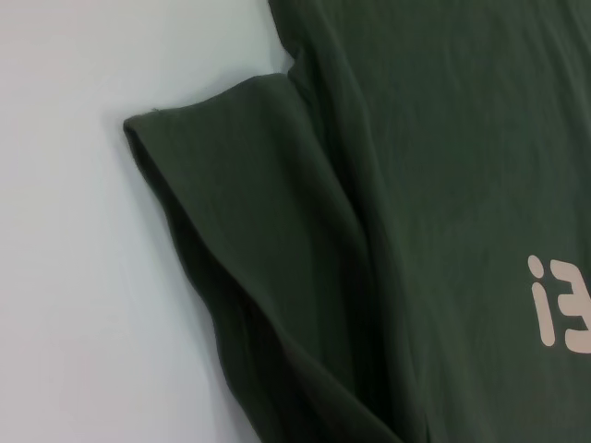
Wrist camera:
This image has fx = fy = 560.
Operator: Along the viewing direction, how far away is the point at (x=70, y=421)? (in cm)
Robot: About 15.8 cm.
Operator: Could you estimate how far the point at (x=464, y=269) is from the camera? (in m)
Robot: About 0.273 m.
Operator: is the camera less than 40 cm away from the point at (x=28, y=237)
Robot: Yep.
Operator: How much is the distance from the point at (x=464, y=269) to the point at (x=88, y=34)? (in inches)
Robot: About 7.6 in.
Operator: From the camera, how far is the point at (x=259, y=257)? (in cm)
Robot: About 20.9 cm.
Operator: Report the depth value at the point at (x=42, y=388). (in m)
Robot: About 0.157 m.
